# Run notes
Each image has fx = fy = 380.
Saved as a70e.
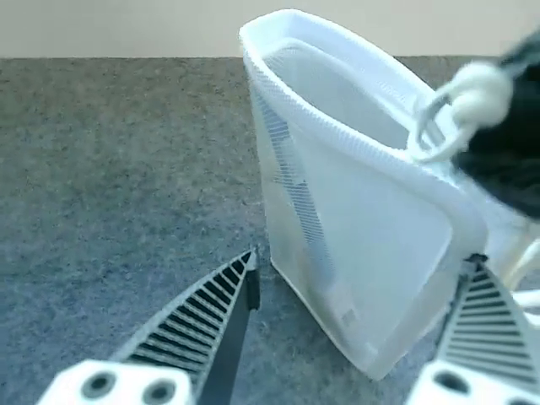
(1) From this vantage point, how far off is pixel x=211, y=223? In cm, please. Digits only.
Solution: 35.1
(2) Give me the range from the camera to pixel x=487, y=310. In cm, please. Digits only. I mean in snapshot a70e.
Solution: 8.8
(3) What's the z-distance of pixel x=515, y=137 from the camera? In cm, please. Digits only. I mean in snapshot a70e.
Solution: 9.8
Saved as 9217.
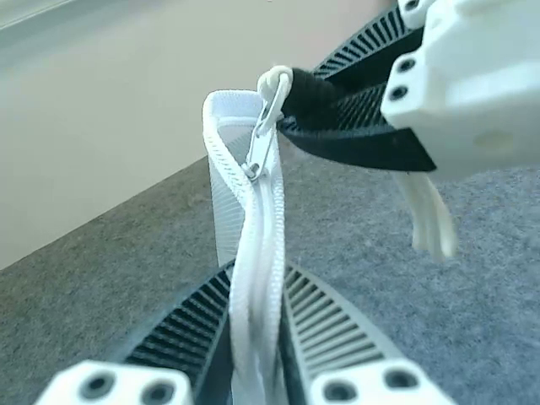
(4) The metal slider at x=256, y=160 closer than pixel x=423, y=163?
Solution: No.
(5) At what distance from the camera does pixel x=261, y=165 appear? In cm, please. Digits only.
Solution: 13.7
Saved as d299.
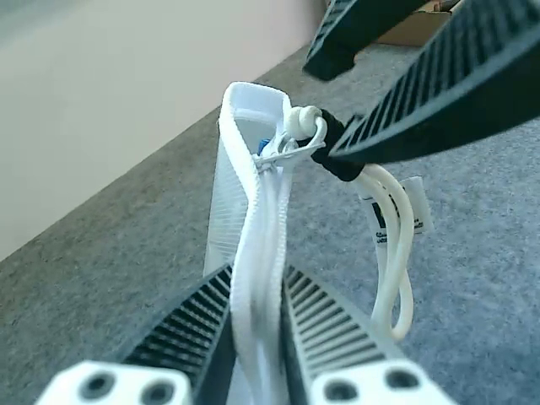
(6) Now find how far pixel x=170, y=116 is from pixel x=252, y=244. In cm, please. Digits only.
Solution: 51.7
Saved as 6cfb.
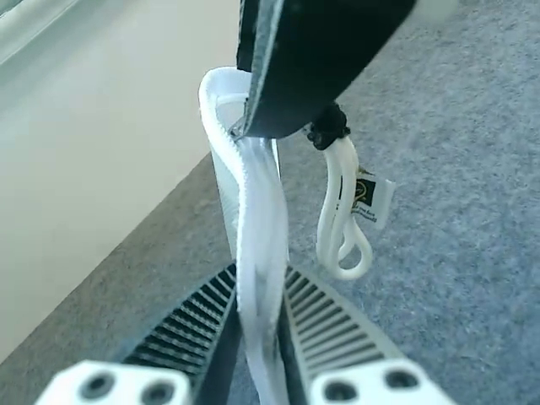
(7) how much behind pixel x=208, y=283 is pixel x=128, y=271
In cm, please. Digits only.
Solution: 36.5
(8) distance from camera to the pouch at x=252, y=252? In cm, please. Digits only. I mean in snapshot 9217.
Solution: 11.4
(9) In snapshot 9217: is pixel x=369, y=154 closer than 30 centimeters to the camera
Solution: Yes.
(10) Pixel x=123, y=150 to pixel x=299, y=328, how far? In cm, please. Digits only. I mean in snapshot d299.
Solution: 52.7
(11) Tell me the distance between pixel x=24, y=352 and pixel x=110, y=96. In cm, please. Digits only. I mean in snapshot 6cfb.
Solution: 34.3
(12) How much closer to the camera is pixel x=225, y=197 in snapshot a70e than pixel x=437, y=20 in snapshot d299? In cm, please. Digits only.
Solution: 16.7
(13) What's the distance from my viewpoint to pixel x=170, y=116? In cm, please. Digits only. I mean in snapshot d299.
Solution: 59.2
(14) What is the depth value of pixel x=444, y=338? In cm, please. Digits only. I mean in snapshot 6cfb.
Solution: 24.5
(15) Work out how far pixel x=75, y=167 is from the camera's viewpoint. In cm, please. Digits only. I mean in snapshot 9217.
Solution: 56.8
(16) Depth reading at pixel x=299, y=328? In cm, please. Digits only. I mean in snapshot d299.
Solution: 9.5
